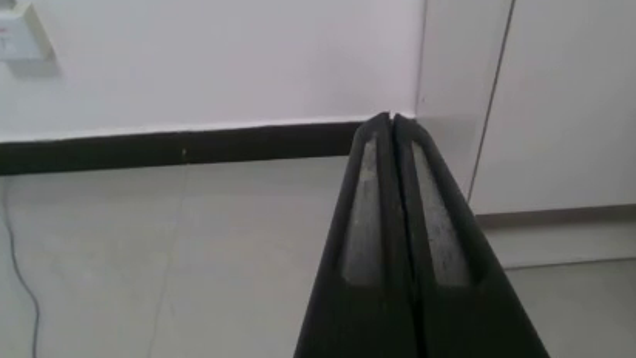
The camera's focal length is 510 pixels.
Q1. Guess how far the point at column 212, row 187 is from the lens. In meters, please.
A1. 0.91 metres

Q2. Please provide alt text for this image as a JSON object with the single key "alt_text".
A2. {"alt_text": "A black two-fingered gripper with grey pads pointing towards a white wall with a dark baseboard, above a pale tiled floor."}

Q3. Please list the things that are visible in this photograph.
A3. The photograph shows a black two-fingered gripper, a pale tiled floor, a white wall with a dark baseboard, a white cabinet-like unit, a thin cable and part of a white wall fitting.

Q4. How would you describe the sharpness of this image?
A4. Somewhat soft and slightly blurry.

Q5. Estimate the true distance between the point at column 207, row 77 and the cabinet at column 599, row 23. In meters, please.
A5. 0.59 metres

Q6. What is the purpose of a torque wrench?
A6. A torque wrench is used to tighten a fastener, such as a bolt or nut, to a specified torque.

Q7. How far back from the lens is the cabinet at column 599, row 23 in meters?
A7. 0.48 metres

